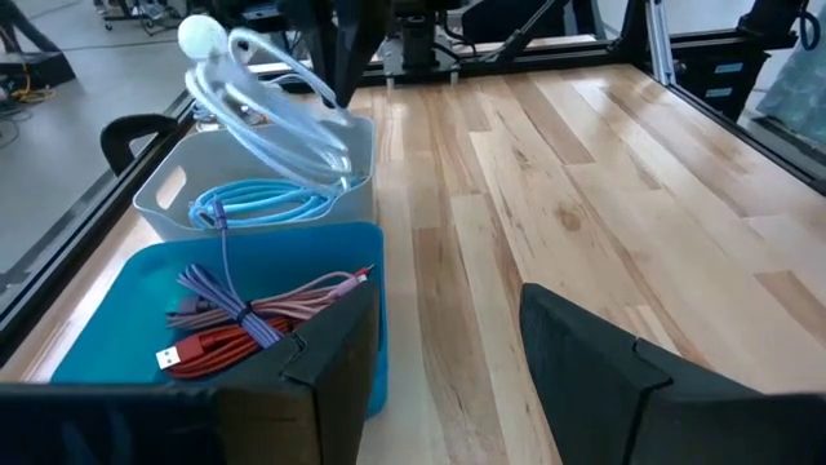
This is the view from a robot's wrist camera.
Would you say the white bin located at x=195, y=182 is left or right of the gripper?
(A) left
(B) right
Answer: (A)
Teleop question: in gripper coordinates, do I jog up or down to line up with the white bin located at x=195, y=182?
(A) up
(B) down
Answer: (B)
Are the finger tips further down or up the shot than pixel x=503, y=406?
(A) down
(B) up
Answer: (B)
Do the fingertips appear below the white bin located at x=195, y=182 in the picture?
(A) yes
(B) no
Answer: (A)
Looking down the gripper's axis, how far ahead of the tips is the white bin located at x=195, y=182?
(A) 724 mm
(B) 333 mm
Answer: (B)
